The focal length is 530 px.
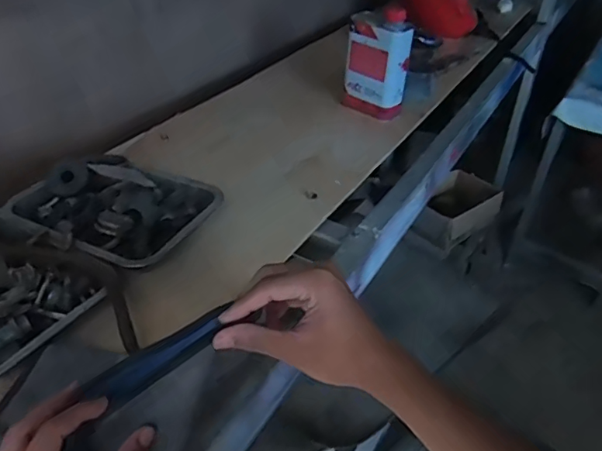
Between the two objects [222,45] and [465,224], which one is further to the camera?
[465,224]

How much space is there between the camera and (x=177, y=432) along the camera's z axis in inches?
16.00

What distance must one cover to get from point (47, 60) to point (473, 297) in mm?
1205

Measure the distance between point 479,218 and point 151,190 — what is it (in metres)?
1.469

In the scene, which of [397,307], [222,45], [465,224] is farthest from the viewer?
[465,224]

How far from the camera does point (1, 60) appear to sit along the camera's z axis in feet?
2.570

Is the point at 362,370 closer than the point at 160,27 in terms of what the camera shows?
Yes

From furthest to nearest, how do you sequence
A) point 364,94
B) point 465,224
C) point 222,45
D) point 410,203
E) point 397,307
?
1. point 465,224
2. point 397,307
3. point 222,45
4. point 364,94
5. point 410,203

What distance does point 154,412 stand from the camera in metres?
0.398

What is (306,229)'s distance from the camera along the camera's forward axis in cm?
77.2

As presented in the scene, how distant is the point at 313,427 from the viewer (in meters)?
1.143

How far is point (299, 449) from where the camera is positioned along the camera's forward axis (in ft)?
3.727

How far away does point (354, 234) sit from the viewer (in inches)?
31.78

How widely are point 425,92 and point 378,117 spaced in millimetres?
179

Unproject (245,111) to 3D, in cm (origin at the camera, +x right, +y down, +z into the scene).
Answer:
(-10.4, -21.4, 99.4)

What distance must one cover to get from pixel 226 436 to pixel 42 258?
0.950 feet

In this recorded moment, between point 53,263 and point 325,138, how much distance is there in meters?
0.507

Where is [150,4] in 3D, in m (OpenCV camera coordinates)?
(-0.281, -0.415, 0.993)

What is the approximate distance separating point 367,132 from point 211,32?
0.460 metres

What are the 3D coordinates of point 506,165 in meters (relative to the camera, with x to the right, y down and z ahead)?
(0.767, -0.223, 1.945)

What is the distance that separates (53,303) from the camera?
0.588 meters

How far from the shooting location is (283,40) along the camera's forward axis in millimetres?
1360

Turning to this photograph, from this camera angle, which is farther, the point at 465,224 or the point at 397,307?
the point at 465,224
